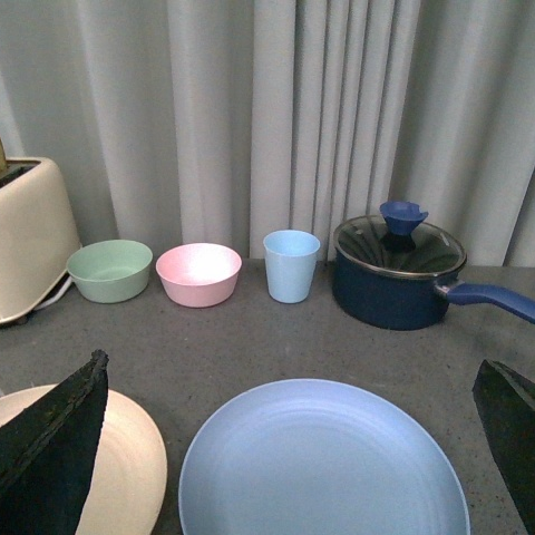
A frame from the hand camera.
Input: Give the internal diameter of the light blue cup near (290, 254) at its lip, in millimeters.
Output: 67
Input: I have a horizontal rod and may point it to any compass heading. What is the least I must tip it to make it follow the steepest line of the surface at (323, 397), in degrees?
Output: 46
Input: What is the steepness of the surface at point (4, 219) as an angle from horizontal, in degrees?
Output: 85
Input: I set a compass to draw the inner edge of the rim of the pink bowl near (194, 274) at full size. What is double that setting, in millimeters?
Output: 107
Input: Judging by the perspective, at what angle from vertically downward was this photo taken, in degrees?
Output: 61
